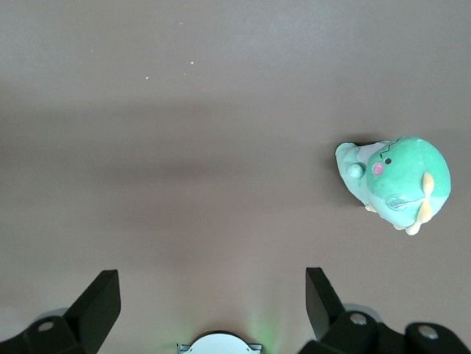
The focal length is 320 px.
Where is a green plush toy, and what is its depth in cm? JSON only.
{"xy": [399, 178], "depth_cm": 40.7}
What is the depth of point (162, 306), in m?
0.67
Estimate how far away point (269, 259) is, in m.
0.64
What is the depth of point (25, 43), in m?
0.51
